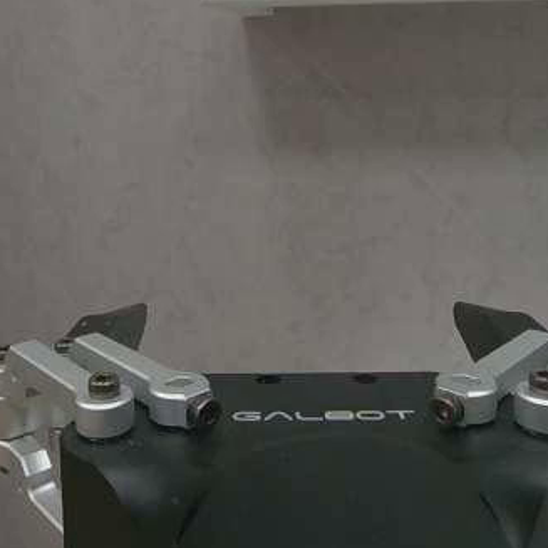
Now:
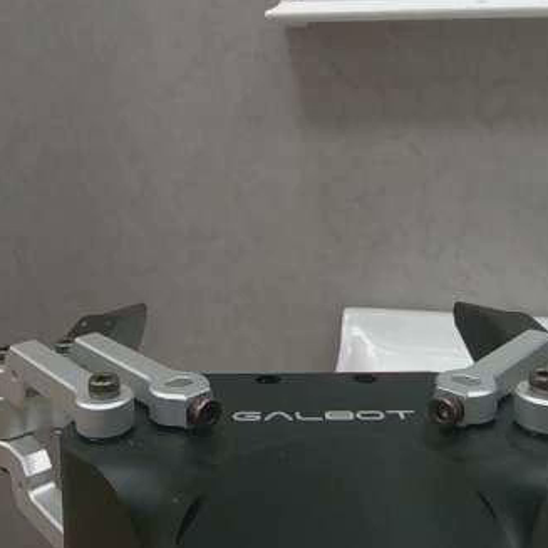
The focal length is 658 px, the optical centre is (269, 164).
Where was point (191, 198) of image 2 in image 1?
[123, 244]
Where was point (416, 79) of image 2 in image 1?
[421, 87]
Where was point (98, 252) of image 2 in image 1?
[5, 310]
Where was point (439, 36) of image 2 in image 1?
[454, 27]
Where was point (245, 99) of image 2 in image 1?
[191, 114]
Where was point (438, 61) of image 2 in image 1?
[451, 62]
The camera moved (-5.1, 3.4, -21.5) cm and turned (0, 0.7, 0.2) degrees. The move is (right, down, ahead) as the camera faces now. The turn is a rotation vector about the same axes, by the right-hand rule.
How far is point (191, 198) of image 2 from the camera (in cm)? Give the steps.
Match in image 1: (123, 244)
Lens distortion: small
With the camera's turn undone = (123, 244) rotated by (0, -0.7, -0.2) degrees = (115, 245)
Parallax in x = 115 - 191 = -76 px
Pixels from centre = 115 - 269 = -154 px
Depth = (focal length · move right - pixels from centre · move ahead) / parallax = (658 · (-5.1) - (-154) · (-21.5)) / (-76) = (-3355.8 - 3311) / (-76) = -6666.8 / (-76) = 87.7 cm
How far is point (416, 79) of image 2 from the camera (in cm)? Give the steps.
Match in image 1: (421, 87)
Lens distortion: small
With the camera's turn undone = (421, 87) rotated by (0, -0.7, -0.2) degrees = (412, 87)
Parallax in y = 87 - 79 = 8 px, too small to triangulate
Depth ≈ 78.9 cm
